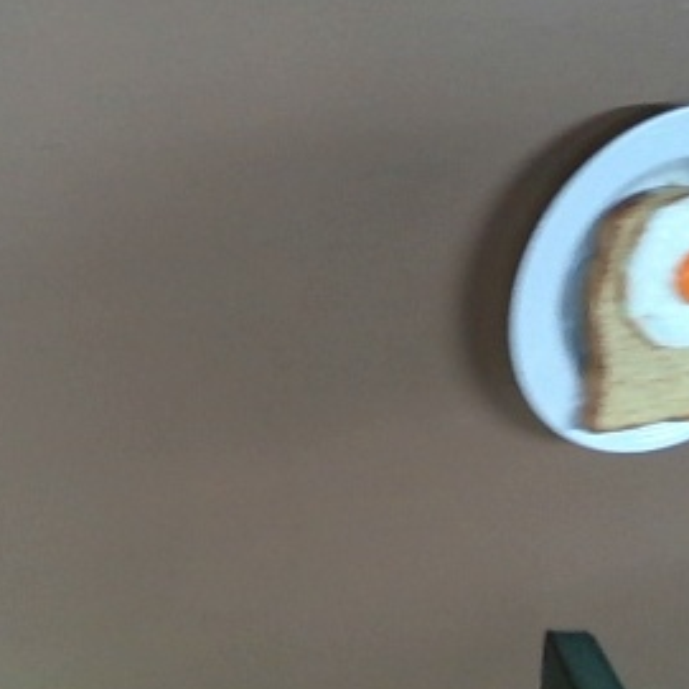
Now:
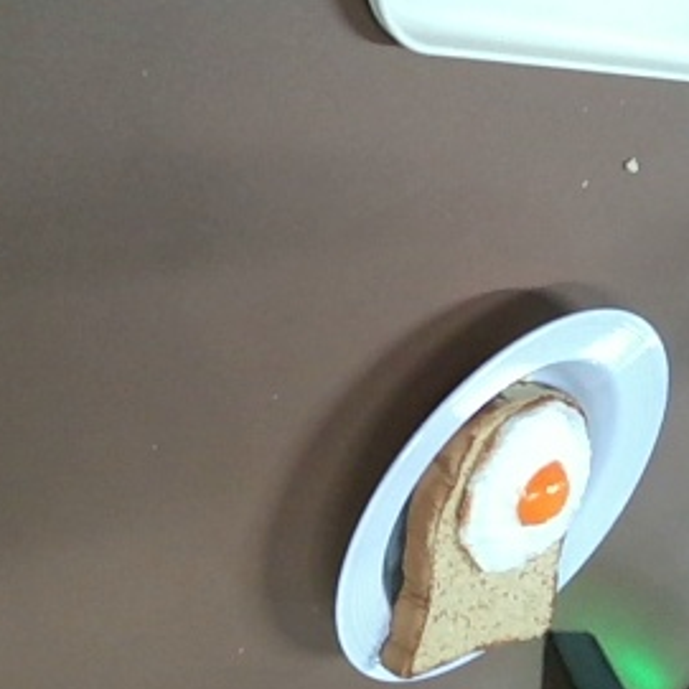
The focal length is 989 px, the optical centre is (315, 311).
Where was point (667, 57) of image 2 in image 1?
out of view
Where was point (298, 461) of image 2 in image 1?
[470, 255]
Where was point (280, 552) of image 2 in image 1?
[476, 335]
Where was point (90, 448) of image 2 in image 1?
[298, 237]
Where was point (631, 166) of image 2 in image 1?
out of view
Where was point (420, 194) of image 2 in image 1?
[518, 31]
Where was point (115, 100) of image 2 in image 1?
out of view
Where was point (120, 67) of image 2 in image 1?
out of view
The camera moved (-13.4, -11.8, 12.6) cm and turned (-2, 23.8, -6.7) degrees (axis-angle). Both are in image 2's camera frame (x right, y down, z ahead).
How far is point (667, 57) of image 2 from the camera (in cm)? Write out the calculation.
Same point in image 1: out of view, so can't triangulate
Depth: about 44.0 cm
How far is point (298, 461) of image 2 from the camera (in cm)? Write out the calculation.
Same point in image 1: (470, 255)
Lens distortion: small
Without the rotation = (470, 255) rotated by (2, -23.8, 6.7) degrees = (61, 213)
Parallax in y = 213 - 461 = -248 px
Pixels from centre = 213 - 311 = -98 px
Depth = (focal length * move down - pixels from centre * move ahead) / parallax = (989 * (-11.8) - (-98) * 12.6) / (-248) = (-11670.2 - (-1234.8)) / (-248) = -10435.4 / (-248) = 42.1 cm
